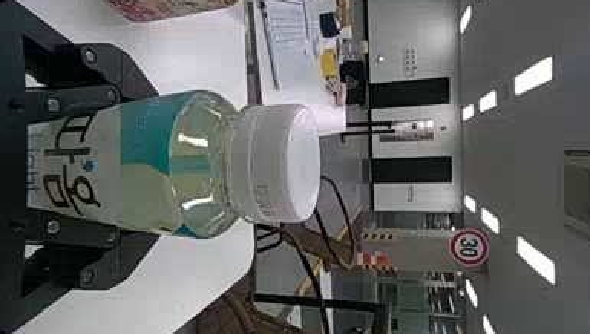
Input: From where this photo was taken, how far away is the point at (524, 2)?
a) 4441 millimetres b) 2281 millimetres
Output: a)
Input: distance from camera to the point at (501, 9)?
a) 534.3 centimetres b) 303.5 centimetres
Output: a)
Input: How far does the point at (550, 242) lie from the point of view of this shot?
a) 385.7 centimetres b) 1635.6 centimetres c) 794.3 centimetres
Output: a)
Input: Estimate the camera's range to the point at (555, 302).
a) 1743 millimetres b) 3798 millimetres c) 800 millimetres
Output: b)
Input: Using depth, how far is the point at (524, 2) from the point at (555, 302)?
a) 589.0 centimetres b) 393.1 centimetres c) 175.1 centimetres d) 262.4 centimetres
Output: b)
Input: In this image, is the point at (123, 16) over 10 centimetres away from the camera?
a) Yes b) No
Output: a)
